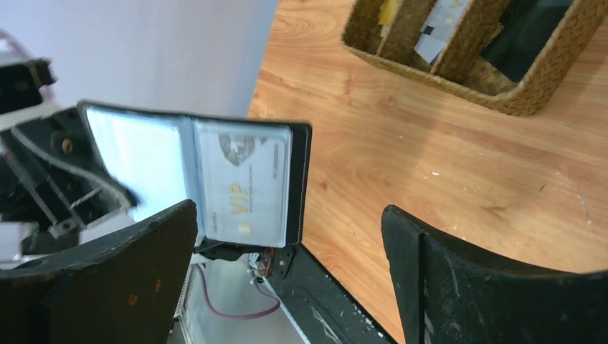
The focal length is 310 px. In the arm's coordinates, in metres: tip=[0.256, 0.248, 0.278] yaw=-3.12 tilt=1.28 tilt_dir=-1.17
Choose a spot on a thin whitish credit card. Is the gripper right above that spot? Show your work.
Thin whitish credit card: at (246, 150)
Where the gripper would land: (498, 222)
Error right in the picture ≈ -0.049 m
Error up in the picture ≈ 0.040 m
Picture right, in the arm's axes = (cos(yaw), sin(yaw)) = (cos(-3.12), sin(-3.12)) = (-1.000, -0.022)
Picture up, in the arm's axes = (-sin(yaw), cos(yaw)) = (0.022, -1.000)
Move = error right × picture right + error up × picture up = -0.049 × (-1.000, -0.022) + 0.040 × (0.022, -1.000) = (0.050, -0.039) m
New position = tip + move = (0.256, 0.248) + (0.050, -0.039) = (0.306, 0.209) m
Length of the move = √(0.050² + (-0.039)²) = 0.063 m
Lined up (within 0.02 m)? 0.063 ≥ 0.02, so no
